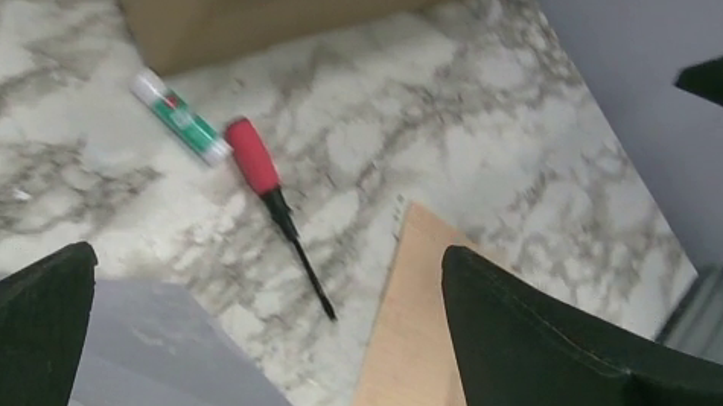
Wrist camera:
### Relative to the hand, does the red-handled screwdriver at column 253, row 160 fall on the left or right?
Left

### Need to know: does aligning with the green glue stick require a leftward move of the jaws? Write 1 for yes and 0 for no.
1

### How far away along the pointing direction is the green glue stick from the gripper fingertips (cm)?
22.5 cm

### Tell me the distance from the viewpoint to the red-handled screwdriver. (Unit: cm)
43.1 cm

